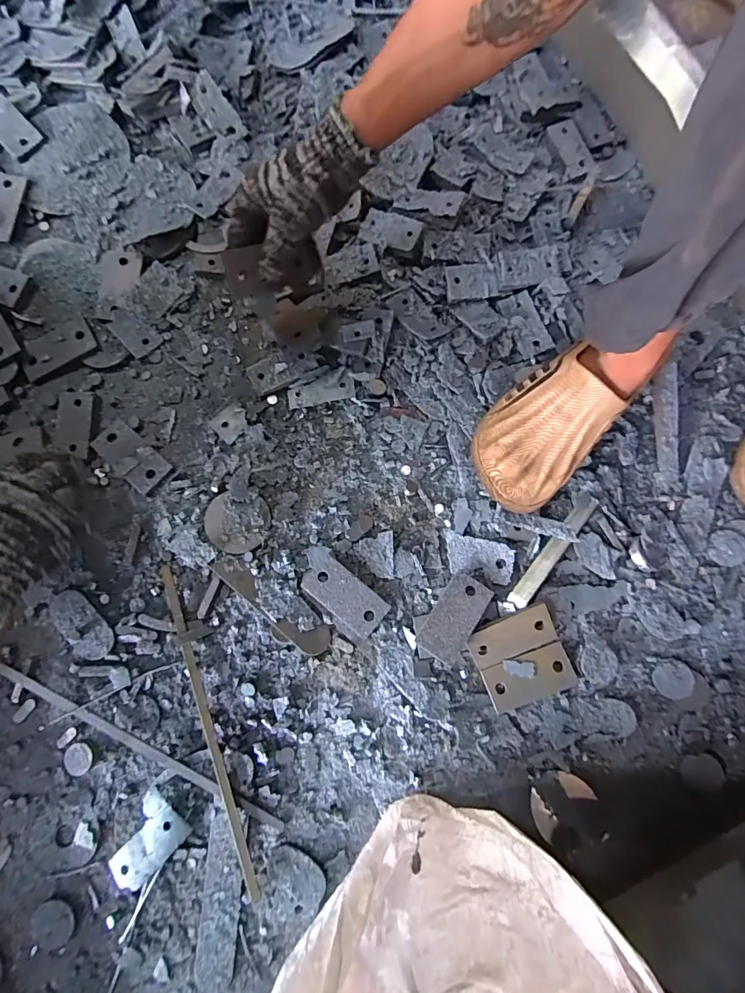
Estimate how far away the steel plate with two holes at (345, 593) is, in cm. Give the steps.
Edge pixels: (306, 553), (381, 622)
Physical size ≈ 12.0 cm
Apparent size = sqrt((381 - 306)^2 + (622 - 553)^2) = 102 px
Focal length ≈ 430 px
Depth = focal length * physical size / apparent size = 430 * 12.0 / 102 = 50.6 cm
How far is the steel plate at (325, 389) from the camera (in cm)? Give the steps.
Edge pixels: (287, 397), (354, 381)
Physical size ≈ 8.8 cm
Apparent size = sqrt((354 - 287)^2 + (397 - 381)^2) = 69 px
Depth = focal length * physical size / apparent size = 430 * 8.8 / 69 = 54.8 cm
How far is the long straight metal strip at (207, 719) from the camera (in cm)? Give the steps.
Edge pixels: (162, 565), (256, 901)
Physical size ≈ 38.7 cm
Apparent size = sqrt((256 - 162)^2 + (901 - 565)^2) = 349 px
Depth = focal length * physical size / apparent size = 430 * 38.7 / 349 = 47.7 cm
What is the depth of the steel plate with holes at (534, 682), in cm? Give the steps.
Edge pixels: (488, 692), (570, 661)
Physical size ≈ 10.1 cm
Apparent size = sqrt((570 - 488)^2 + (692 - 661)^2) = 88 px
Depth = focal length * physical size / apparent size = 430 * 10.1 / 88 = 49.4 cm
